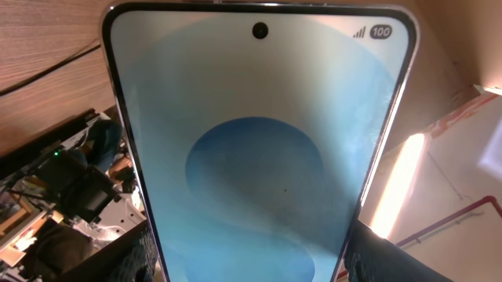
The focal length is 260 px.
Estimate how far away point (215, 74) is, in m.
0.064
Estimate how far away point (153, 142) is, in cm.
7.2
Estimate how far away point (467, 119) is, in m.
2.560
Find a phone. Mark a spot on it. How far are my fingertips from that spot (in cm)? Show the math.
Where the fingertips would meet: at (248, 232), depth: about 9.5 cm
Phone: at (259, 85), depth: about 6.5 cm
Forward = object depth - fingertip depth = 6.5 - 9.5 = -3.0 cm
Right of the fingertips: about 0.3 cm
Down from the fingertips: about -4.8 cm
Straight-line distance = sqrt(forward^2 + right^2 + down^2) = sqrt((-3.0)^2 + 0.3^2 + (-4.8)^2) = 5.7 cm
